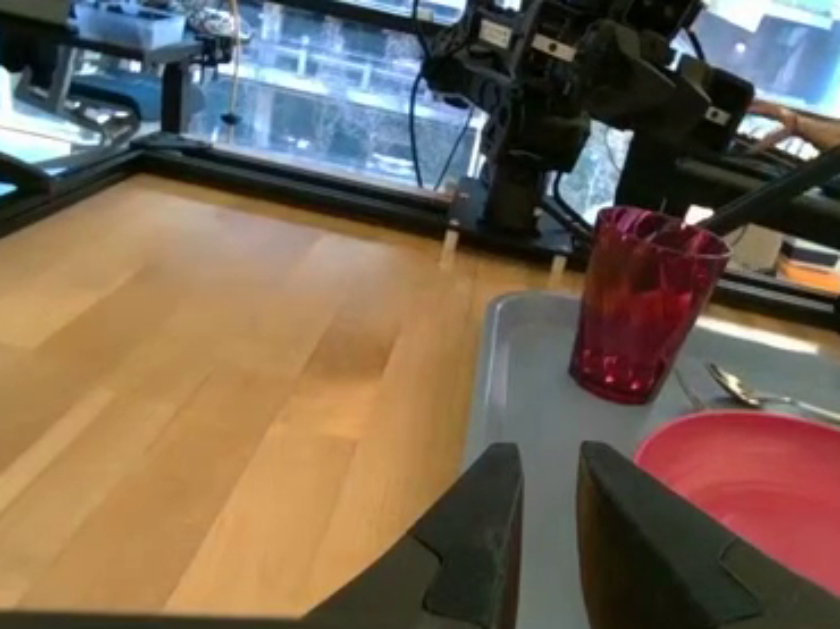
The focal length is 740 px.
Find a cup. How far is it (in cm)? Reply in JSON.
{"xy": [659, 260], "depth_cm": 44.5}
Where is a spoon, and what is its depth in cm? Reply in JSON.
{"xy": [729, 382], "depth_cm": 54.5}
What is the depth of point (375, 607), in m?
0.061
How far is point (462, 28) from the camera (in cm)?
80.0
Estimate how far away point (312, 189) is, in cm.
71.0
